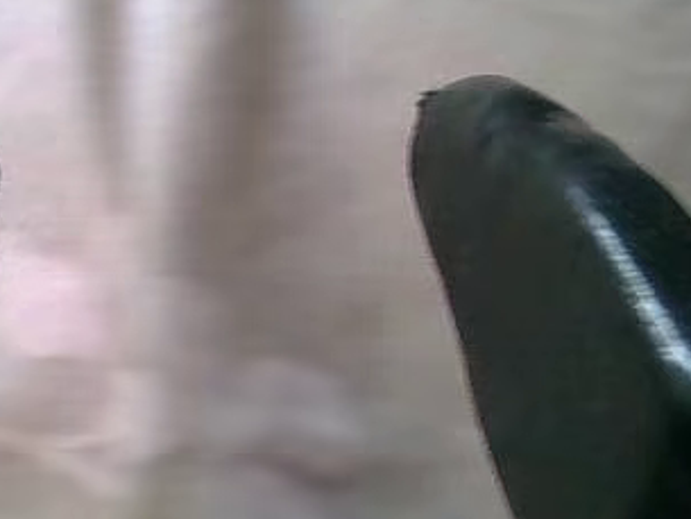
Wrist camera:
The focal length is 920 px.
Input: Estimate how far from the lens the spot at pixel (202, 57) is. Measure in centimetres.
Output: It's about 17.1 centimetres away.
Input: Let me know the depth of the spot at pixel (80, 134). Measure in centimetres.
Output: About 16.2 centimetres.
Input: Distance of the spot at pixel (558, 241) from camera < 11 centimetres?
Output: Yes.
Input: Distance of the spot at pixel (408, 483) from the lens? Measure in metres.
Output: That's 0.130 metres.
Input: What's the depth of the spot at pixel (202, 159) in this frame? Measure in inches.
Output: I'd say 6.2 inches.
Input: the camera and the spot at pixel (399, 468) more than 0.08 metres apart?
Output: Yes.
